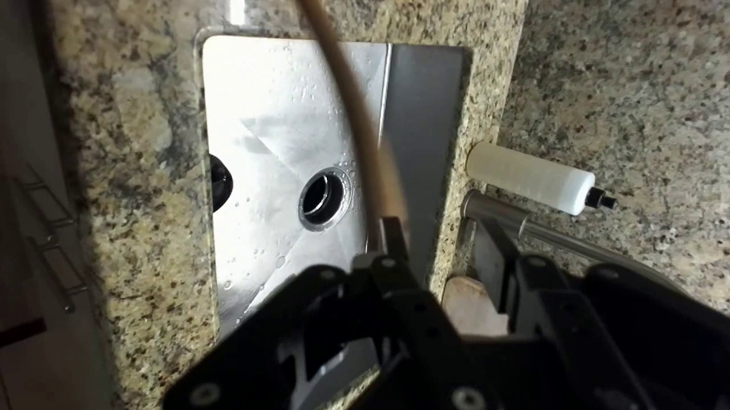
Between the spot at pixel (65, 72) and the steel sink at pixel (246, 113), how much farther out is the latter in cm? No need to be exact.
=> 27 cm
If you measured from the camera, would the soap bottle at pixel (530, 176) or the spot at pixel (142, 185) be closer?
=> the spot at pixel (142, 185)
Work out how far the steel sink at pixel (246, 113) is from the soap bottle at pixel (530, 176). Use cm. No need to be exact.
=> 40 cm
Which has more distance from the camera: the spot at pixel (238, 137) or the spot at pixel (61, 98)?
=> the spot at pixel (238, 137)
